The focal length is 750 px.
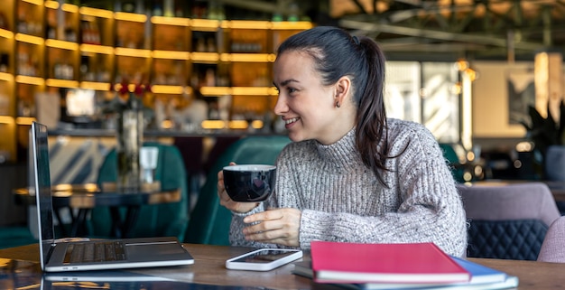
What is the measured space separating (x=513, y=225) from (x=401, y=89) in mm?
15586

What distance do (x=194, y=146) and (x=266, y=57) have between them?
12.4 ft

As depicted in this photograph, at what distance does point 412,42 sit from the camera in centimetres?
1769

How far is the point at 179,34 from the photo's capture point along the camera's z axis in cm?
1019

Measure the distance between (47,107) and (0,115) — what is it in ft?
1.66

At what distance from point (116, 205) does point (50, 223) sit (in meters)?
2.04

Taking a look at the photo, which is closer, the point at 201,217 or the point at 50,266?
the point at 50,266

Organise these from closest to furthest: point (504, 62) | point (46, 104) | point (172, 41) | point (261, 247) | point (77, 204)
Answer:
point (261, 247)
point (77, 204)
point (46, 104)
point (172, 41)
point (504, 62)

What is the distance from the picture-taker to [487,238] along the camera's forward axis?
8.48 ft

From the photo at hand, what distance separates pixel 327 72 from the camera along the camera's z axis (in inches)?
61.3

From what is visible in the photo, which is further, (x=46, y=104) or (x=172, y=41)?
(x=172, y=41)

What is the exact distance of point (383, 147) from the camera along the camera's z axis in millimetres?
1542

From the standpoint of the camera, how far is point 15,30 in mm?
7941

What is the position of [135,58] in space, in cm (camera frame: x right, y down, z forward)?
(-193, -114, 995)

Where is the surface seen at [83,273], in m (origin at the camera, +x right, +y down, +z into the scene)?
(-0.31, 0.20, 1.16)

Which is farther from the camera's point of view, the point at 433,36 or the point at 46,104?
the point at 433,36

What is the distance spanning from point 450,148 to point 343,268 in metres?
3.29

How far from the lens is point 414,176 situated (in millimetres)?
1484

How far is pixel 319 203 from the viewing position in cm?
163

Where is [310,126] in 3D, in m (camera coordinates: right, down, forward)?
(0.06, -0.04, 1.54)

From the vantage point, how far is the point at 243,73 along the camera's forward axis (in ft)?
34.7

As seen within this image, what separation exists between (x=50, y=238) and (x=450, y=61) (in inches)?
684

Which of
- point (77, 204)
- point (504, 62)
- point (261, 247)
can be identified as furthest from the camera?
point (504, 62)
